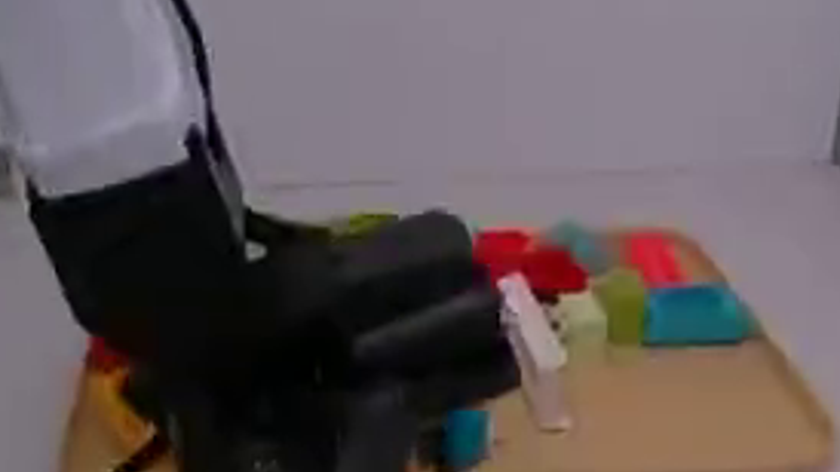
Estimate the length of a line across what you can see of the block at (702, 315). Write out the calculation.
Actual size ≈ 5.7 cm
Endpoints: (648, 315), (749, 315)
Size in pixels = 749 - 648 = 101 px
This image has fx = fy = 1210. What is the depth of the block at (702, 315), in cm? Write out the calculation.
Distance from the camera = focal length * actual size / size in pixels = 1210 * 5.7 / 101 = 68.3 cm
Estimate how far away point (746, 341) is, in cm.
67.9
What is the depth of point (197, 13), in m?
0.840
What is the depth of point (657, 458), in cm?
58.3
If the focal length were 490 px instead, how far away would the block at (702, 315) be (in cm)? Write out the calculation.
Distance from the camera = focal length * actual size / size in pixels = 490 * 5.7 / 101 = 27.7 cm
